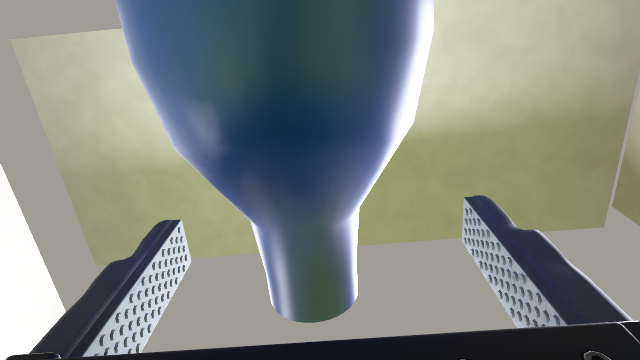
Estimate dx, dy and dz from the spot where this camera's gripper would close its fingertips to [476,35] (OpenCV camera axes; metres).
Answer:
(1.473, -1.381, 3.654)

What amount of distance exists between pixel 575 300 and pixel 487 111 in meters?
4.399

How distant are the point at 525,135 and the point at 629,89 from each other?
1.049 meters

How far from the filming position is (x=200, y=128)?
3.07 inches

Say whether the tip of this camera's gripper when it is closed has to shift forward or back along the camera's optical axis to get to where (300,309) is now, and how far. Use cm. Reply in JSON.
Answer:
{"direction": "back", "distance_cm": 4.8}

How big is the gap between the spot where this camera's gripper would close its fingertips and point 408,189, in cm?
441.7

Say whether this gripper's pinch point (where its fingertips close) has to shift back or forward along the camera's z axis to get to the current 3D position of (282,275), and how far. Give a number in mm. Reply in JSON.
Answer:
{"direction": "back", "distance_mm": 51}

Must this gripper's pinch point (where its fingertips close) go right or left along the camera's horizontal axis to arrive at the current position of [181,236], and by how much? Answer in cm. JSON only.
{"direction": "left", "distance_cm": 5.5}

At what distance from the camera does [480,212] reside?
14.3 cm

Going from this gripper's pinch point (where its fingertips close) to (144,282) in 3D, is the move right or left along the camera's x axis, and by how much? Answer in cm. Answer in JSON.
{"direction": "left", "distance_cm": 5.5}

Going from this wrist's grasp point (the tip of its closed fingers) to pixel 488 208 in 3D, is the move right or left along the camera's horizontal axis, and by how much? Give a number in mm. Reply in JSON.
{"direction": "right", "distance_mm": 59}

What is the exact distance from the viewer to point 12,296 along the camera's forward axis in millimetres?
2611

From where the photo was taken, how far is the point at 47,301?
2915 mm

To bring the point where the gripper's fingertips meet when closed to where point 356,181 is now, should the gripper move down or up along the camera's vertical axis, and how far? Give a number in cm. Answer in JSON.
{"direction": "up", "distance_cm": 2.0}

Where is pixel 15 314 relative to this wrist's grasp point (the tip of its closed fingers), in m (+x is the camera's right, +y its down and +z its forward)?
(-1.973, 0.851, 2.460)

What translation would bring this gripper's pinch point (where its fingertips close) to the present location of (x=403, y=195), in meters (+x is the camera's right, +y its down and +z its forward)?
(0.926, 0.152, 4.337)

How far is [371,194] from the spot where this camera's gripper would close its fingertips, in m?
4.372

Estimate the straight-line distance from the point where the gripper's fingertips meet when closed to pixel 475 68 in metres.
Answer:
4.215

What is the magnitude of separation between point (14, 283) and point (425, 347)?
10.889ft

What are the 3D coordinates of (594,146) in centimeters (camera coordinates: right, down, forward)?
(289.0, -35.3, 426.5)
